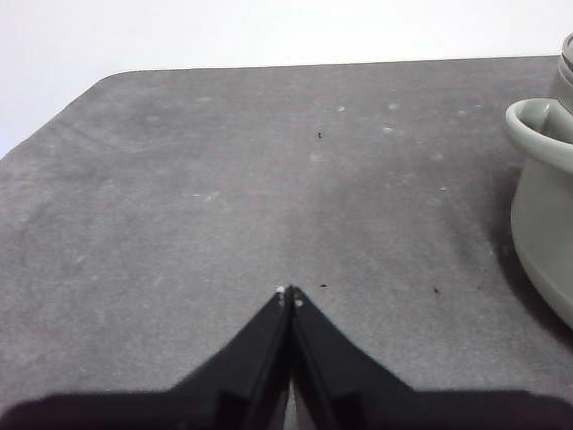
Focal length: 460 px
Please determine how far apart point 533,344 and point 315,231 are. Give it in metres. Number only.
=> 0.166
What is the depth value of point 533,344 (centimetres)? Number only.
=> 26.7
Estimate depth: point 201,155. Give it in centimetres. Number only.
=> 48.8
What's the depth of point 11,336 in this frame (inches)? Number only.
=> 11.5
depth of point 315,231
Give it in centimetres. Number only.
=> 36.5
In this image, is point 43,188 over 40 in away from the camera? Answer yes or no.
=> no
